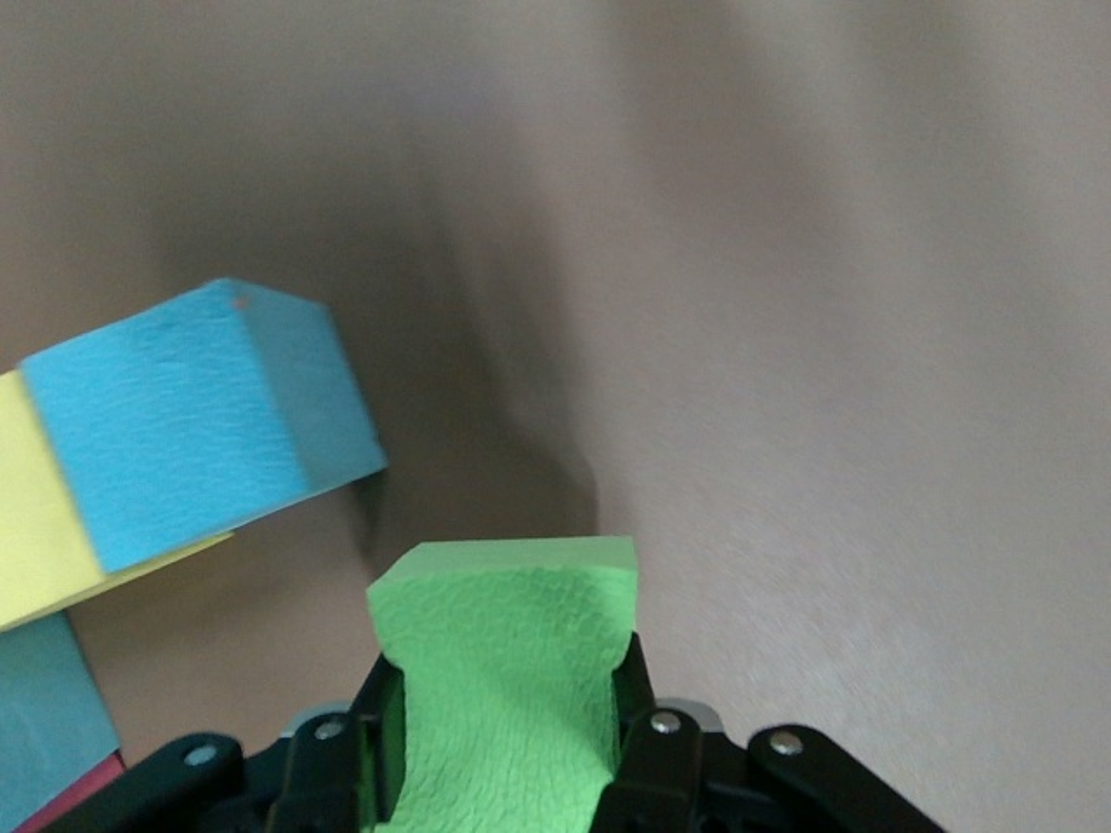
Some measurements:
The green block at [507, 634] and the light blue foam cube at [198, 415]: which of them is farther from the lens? The light blue foam cube.
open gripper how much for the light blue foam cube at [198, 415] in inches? ~2.3 in.
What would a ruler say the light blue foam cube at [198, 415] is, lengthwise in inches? ~3.3 in.
